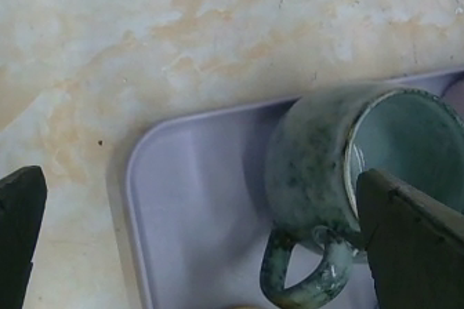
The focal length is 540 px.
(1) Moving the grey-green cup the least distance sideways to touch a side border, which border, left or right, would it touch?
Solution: right
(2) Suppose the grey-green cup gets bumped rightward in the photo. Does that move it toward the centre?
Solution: no
